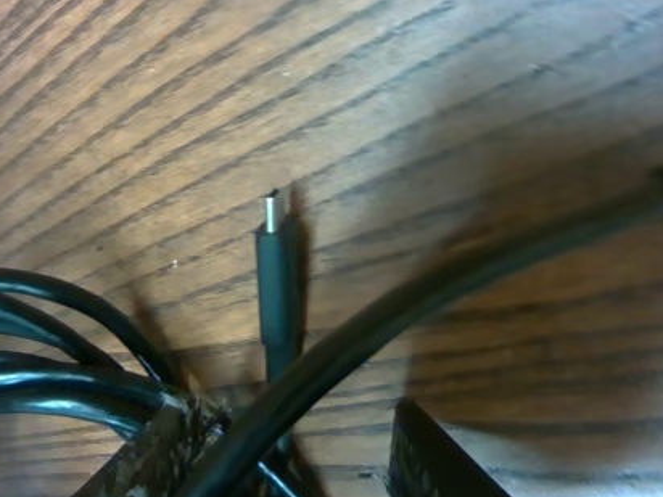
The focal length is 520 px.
1. So how far away from us is the spot at (134, 55) in this picture?
11.3 cm
2. I want to know how far the spot at (523, 124) is from the spot at (90, 336).
11.4 cm
3. Report the depth value at the spot at (61, 480).
15.1 cm
4. What is the depth value of the spot at (523, 124)?
8.8 cm
5. How do the spot at (559, 404) and the spot at (124, 327) compare, which is closer to the camera?
The spot at (559, 404)
6. How far from the camera would you say the spot at (90, 336) is?
13.4 cm
7. I want to know how far the spot at (124, 327) is from the spot at (61, 480).
6.8 cm
